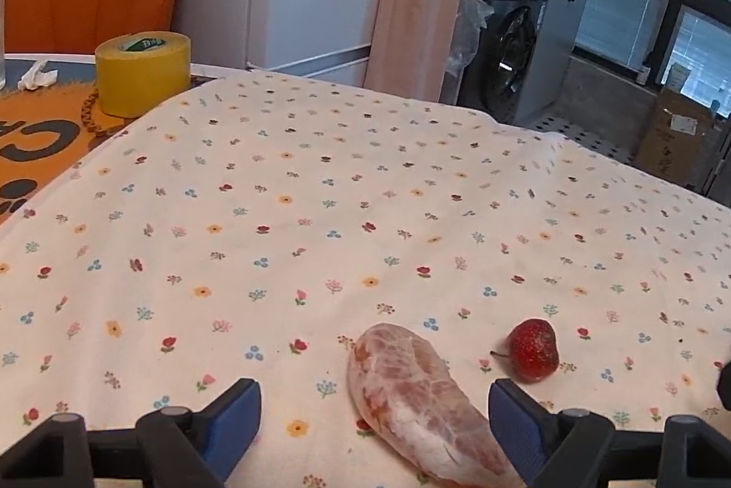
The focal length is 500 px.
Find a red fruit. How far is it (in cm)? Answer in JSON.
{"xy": [533, 343], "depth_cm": 20.0}
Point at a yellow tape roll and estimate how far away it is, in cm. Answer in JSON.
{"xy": [141, 70], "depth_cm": 32.6}
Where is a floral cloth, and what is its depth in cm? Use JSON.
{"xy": [261, 219], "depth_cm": 26.6}
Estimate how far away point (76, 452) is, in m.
0.074
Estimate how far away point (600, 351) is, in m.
0.228
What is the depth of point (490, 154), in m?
0.367
